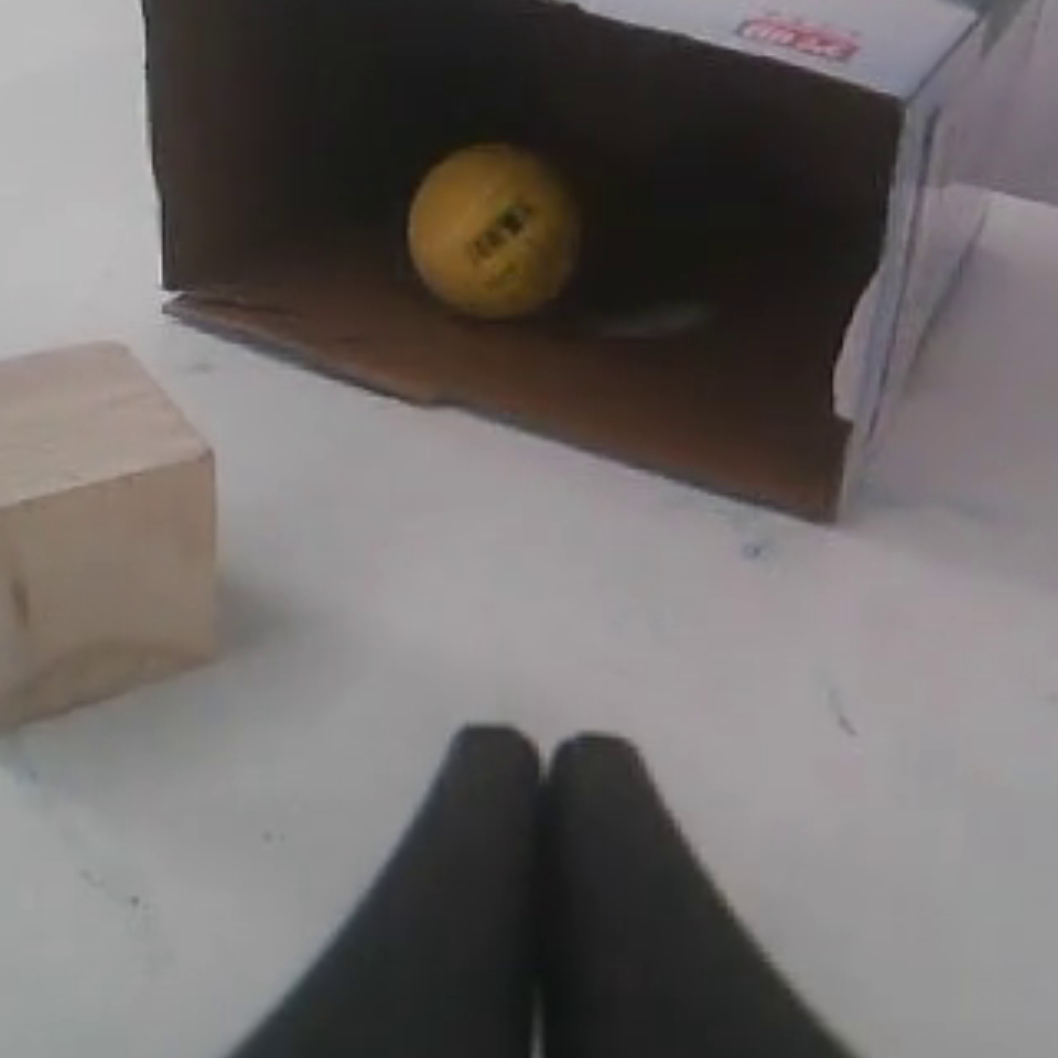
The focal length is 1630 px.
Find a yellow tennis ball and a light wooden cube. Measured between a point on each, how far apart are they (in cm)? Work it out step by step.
Yellow tennis ball: at (494, 236), depth ≈ 52.2 cm
Light wooden cube: at (41, 537), depth ≈ 35.3 cm
Offset across the image ≈ 12.5 cm
Depth offset = 52.2 − 35.3 = 16.9 cm
Straight-line distance = √(offset across the image² + depth offset²) = √(12.5² + 16.9²) = 21.0 cm
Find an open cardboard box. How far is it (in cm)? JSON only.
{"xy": [917, 196], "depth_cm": 44.4}
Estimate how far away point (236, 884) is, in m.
0.343
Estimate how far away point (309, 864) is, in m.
0.349
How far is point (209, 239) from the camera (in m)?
0.546
